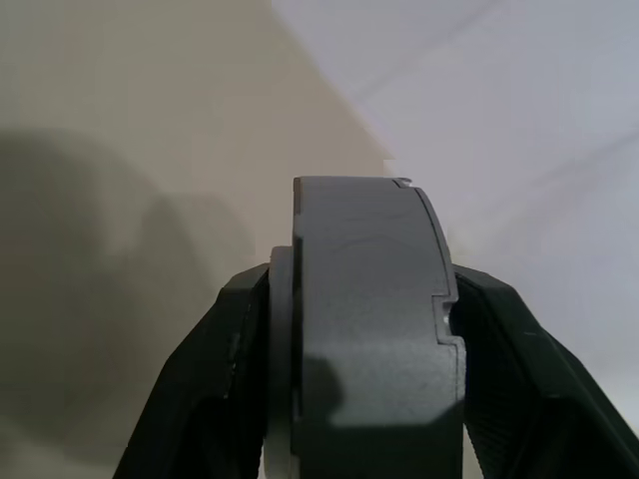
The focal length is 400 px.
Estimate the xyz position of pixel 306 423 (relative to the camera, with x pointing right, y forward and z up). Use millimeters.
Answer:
(-2, 63, -29)

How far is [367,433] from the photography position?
0.062 metres

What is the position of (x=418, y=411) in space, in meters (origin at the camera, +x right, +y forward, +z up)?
(0.016, 0.063, -0.028)

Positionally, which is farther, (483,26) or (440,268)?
(483,26)

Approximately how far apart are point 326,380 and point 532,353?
0.033 m

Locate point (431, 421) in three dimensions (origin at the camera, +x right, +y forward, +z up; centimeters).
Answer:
(1.8, 6.3, -2.9)

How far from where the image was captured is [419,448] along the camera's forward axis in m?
0.062

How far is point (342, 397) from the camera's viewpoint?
0.063 m

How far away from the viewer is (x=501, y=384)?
0.067 meters

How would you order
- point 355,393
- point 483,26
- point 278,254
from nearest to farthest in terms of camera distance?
1. point 355,393
2. point 278,254
3. point 483,26

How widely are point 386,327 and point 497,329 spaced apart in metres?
0.020

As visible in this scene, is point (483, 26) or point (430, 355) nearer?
point (430, 355)

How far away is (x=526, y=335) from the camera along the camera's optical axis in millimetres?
65

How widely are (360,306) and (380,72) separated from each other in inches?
15.73

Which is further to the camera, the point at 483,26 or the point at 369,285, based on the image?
the point at 483,26

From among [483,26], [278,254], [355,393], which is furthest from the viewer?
[483,26]

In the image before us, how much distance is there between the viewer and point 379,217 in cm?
8.3

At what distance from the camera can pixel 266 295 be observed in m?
0.082

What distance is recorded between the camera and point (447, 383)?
65 mm

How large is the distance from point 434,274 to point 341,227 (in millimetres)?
20

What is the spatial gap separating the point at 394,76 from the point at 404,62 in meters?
0.017

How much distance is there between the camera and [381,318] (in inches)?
2.59
